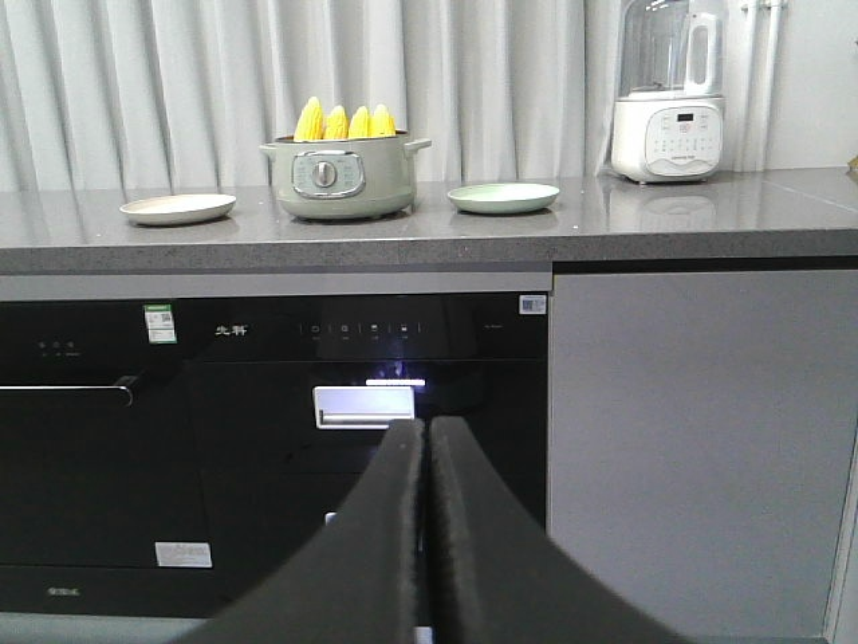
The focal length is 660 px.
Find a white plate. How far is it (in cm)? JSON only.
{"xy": [496, 201], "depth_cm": 108.6}
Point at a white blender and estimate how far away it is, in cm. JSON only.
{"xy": [668, 108], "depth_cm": 128.7}
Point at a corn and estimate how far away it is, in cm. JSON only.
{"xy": [338, 121], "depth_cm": 121.7}
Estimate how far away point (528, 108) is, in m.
1.525
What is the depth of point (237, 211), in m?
1.258
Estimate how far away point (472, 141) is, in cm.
156.2
